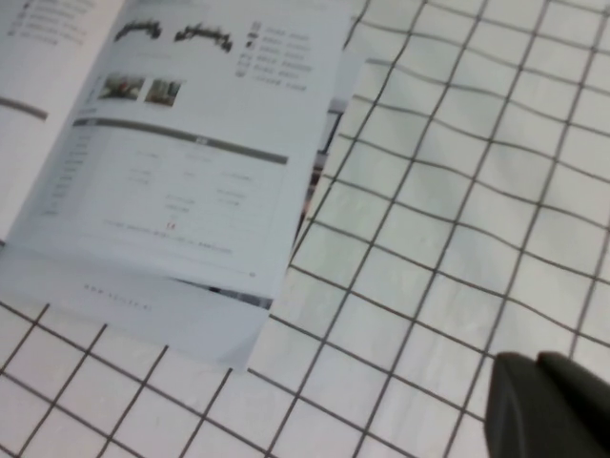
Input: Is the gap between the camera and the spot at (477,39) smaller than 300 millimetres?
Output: no
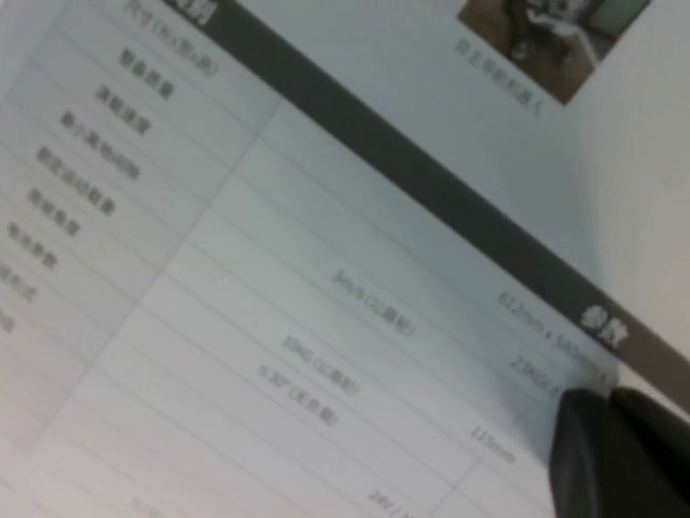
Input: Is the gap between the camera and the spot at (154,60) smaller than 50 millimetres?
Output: no
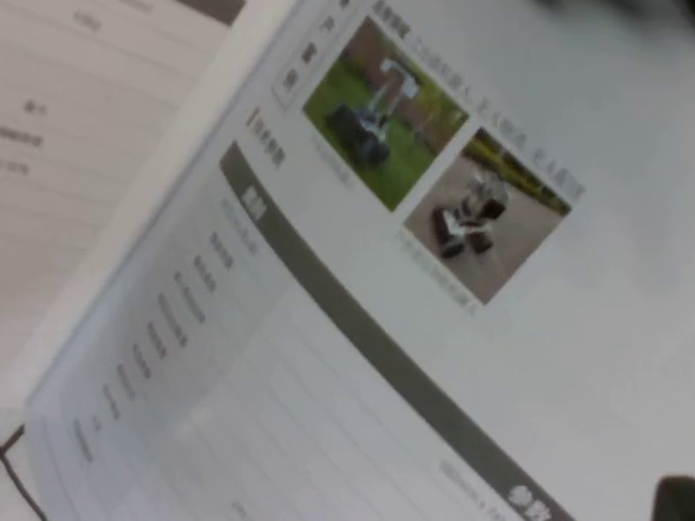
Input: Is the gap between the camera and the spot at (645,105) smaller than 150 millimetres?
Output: no
